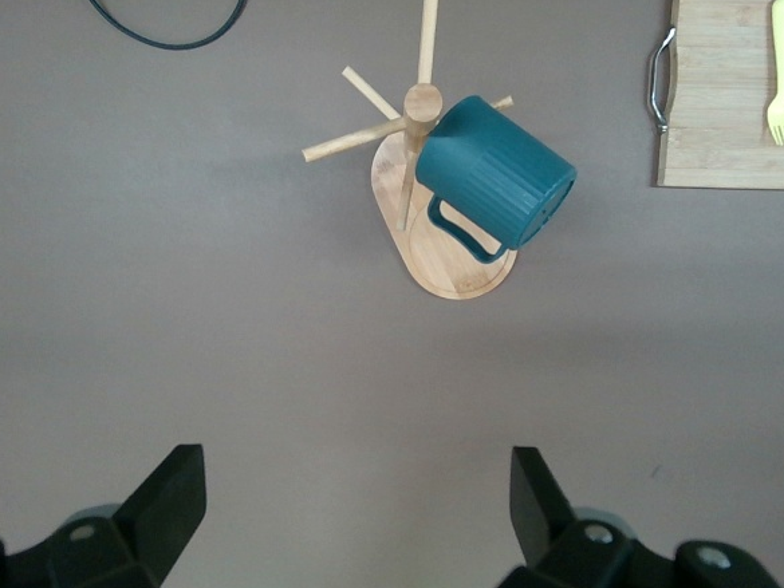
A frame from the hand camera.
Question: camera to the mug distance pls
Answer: Along the camera's viewing axis, the mug is 35.7 cm out.

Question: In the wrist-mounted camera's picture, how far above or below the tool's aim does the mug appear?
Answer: The TCP, moving up or down in the tool frame to center on the mug, needs to go 12.5 cm up.

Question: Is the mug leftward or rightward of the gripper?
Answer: To reach the mug, the hand has to go right.

